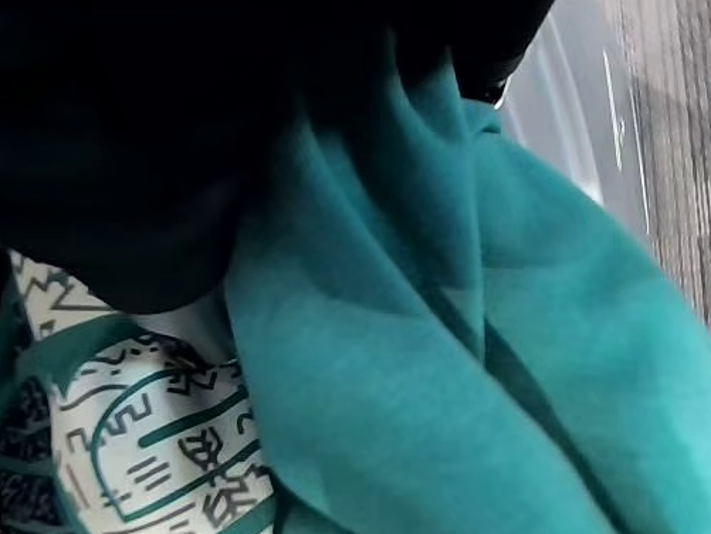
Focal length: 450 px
Give me the direct distance from the point at x=385, y=385 to the point at x=690, y=465. (in cm)
4.7
Under 3.7 centimetres from the camera, the point at x=690, y=465?
Nope.
distance camera the point at x=606, y=533
(in cm)
6.1
What is the depth value of the point at x=389, y=418 (cm)?
6.1
